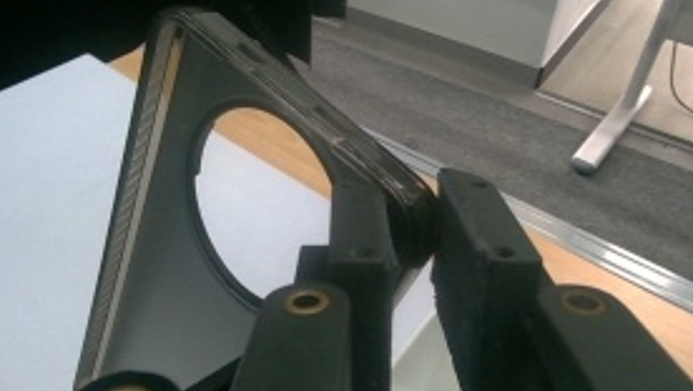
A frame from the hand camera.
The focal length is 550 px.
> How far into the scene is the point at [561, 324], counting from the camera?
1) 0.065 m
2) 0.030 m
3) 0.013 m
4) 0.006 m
1) 0.065 m
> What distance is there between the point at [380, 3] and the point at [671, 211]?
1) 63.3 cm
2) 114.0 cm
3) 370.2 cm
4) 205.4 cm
2) 114.0 cm
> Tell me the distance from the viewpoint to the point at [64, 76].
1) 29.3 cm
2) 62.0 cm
2) 62.0 cm
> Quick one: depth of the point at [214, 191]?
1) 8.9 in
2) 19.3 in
2) 19.3 in
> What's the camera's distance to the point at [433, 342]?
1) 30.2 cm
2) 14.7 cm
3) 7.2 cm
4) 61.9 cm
1) 30.2 cm
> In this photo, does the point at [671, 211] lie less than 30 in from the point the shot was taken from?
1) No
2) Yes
1) No
